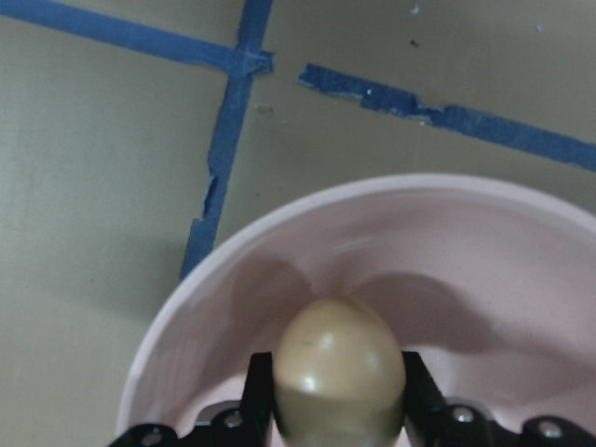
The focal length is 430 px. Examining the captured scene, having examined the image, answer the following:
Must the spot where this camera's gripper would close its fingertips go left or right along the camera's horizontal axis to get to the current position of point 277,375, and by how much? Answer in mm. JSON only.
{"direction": "left", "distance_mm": 20}

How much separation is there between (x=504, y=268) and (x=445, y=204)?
3.2 cm

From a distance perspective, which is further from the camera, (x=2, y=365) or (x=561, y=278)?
(x=2, y=365)

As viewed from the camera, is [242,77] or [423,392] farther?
[242,77]

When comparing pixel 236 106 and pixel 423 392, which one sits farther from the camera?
pixel 236 106

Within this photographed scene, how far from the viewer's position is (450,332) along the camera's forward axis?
0.526 ft

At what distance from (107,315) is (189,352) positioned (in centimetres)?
3.9

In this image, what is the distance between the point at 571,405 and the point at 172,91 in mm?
186

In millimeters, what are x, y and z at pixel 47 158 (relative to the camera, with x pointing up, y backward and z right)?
(25, -166, -98)

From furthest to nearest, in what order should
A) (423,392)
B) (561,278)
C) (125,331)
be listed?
(125,331) → (561,278) → (423,392)

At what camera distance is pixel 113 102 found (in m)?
0.163

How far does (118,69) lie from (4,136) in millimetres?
52

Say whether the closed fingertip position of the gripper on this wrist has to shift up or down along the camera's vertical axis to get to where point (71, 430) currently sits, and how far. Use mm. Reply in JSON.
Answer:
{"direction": "down", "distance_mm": 28}

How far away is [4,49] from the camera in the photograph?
162 millimetres

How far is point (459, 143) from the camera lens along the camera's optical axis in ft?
0.528

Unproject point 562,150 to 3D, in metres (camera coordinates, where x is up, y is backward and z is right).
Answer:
(0.027, -0.160, 0.097)

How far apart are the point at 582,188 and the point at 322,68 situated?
0.107 metres

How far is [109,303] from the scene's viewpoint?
172 mm

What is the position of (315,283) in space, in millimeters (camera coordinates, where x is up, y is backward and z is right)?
(-23, -159, 5)

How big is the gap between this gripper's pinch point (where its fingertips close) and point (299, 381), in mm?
39

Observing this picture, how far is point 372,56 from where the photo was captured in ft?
0.519

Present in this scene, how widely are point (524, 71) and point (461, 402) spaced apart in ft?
0.387

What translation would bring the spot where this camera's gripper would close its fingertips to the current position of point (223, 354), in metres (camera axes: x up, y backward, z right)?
(0.008, -0.003, -0.042)

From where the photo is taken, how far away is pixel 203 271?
6.35 inches

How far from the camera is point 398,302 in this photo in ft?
0.525

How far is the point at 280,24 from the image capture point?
0.517 feet

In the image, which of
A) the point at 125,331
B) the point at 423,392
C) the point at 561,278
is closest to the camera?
the point at 423,392
